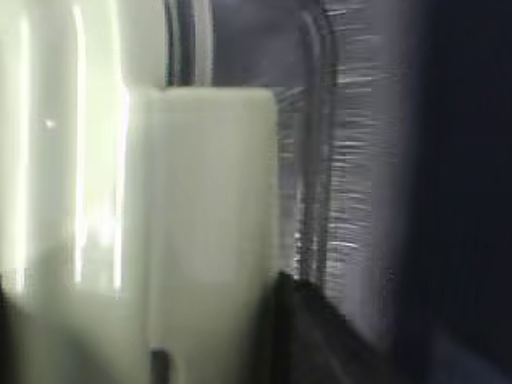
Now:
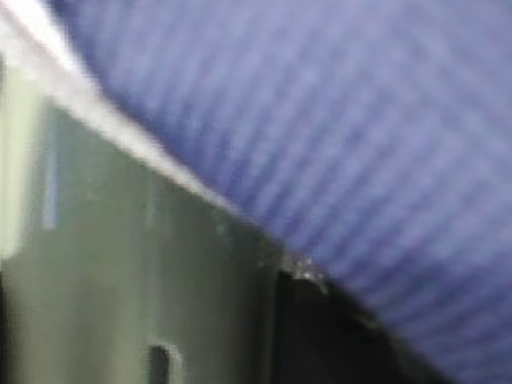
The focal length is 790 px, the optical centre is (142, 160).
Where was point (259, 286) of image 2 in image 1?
on the gripper
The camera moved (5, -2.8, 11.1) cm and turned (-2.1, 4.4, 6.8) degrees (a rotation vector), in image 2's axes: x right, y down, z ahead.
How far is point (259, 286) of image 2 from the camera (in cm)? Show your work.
In image 1: it moves with the camera, so can't triangulate
Depth by eye ≈ 10.4 cm
